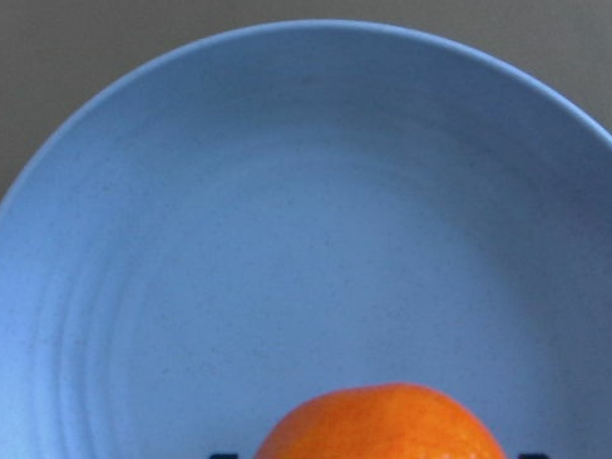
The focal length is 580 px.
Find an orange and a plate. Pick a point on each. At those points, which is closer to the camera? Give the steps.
Orange: pixel (381, 424), depth ≈ 15.4 cm
Plate: pixel (300, 233), depth ≈ 18.9 cm
Compare the depths: 15.4 < 18.9
Closer: orange
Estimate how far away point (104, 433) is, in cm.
18.9
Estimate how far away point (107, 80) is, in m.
0.204
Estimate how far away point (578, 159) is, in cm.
16.8
